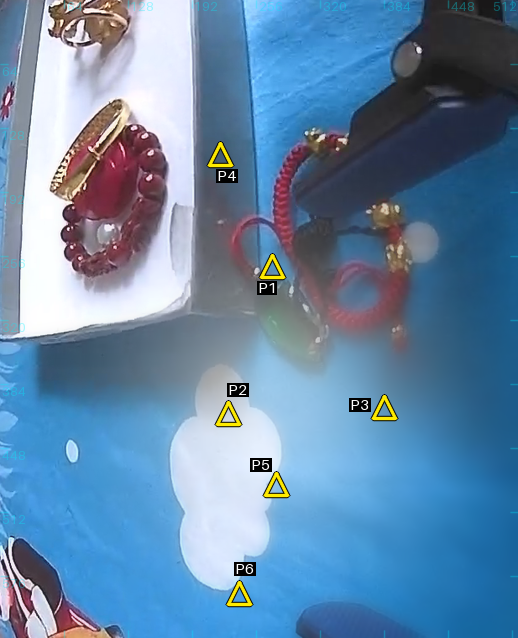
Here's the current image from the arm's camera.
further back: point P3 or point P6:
Point P6
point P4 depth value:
177 millimetres
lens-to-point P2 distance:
194 millimetres
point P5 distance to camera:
176 millimetres
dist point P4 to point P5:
118 millimetres
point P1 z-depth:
185 millimetres
